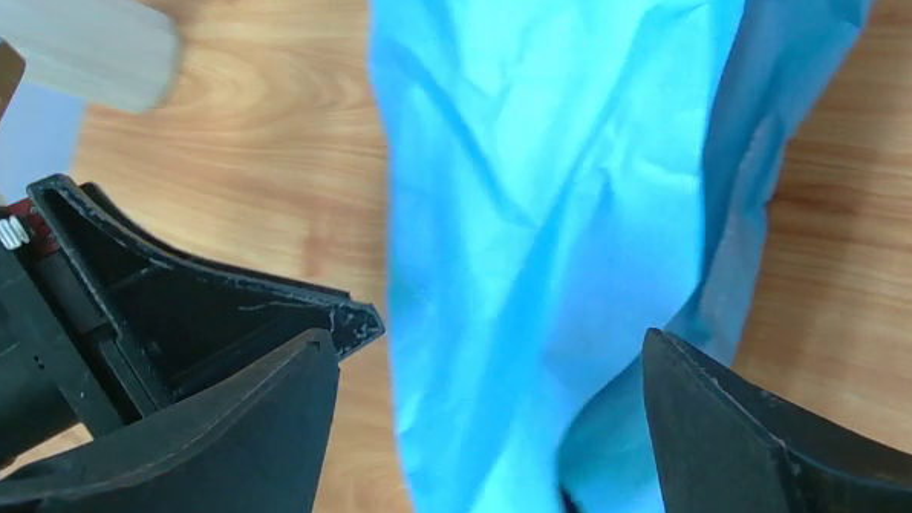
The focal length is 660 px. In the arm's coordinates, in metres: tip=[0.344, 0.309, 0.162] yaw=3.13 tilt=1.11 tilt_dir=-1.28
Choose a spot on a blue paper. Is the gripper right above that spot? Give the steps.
Blue paper: pixel (522, 115)
Going straight down, the gripper lands at: (667, 352)
Offset right in the image ≈ -0.032 m
Offset up in the image ≈ 0.091 m
Image right, in the arm's axes = (cos(yaw), sin(yaw)) = (cos(3.13), sin(3.13)) = (-1.000, 0.012)
Image up, in the arm's axes = (-sin(yaw), cos(yaw)) = (-0.012, -1.000)
Move = offset right × image right + offset up × image up = -0.032 × (-1.000, 0.012) + 0.091 × (-0.012, -1.000) = (0.031, -0.091) m
Target = tip + move = (0.344, 0.309) + (0.031, -0.091) = (0.375, 0.218) m
Length of the move = √(0.031² + (-0.091)²) = 0.096 m
Lined up (within 0.02 m)? 0.096 ≥ 0.02, so no
